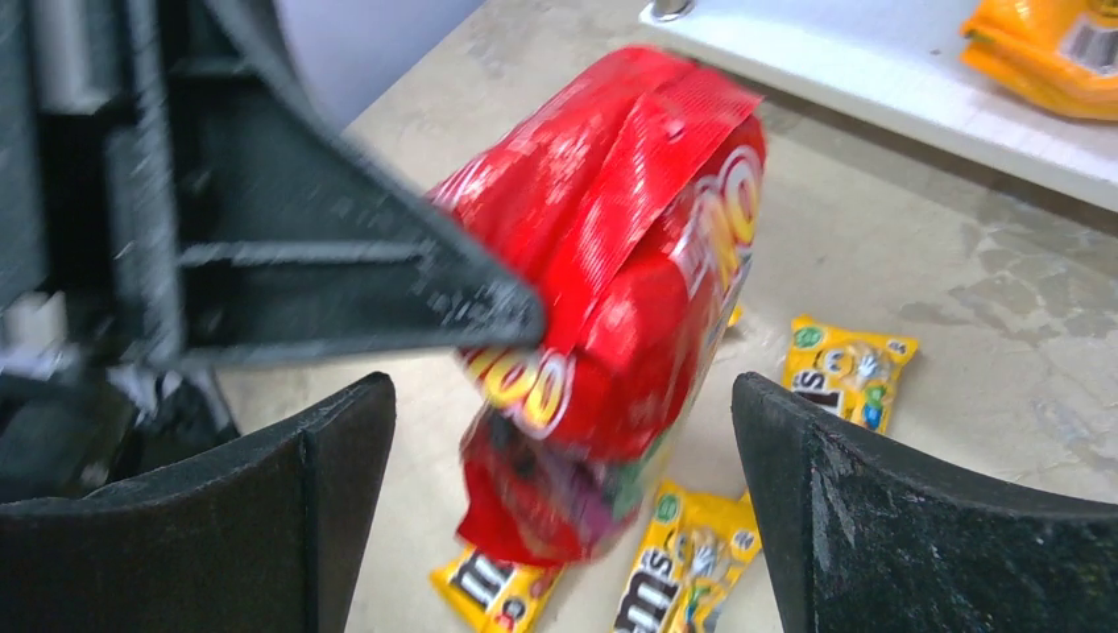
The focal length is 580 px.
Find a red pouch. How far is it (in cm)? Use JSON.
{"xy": [607, 198], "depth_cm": 14.4}
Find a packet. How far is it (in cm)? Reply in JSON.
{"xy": [844, 363], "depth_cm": 28.8}
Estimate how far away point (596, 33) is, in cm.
52.4
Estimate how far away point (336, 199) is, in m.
0.129
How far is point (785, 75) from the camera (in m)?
0.343
